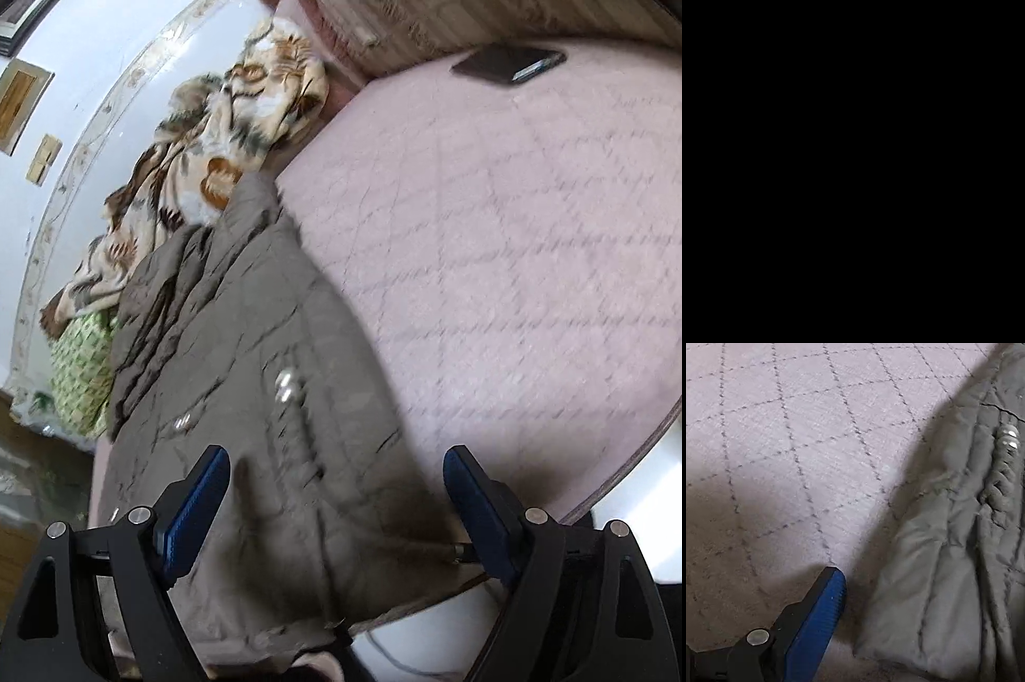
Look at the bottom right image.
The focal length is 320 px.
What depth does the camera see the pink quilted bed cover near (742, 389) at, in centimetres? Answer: 16.3 centimetres.
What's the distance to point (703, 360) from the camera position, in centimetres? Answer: 17.1 centimetres.
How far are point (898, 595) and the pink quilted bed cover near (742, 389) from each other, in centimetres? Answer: 13.9 centimetres.
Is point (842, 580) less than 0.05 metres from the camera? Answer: No.
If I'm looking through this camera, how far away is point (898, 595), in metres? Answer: 0.096 metres.
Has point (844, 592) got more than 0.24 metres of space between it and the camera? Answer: No.
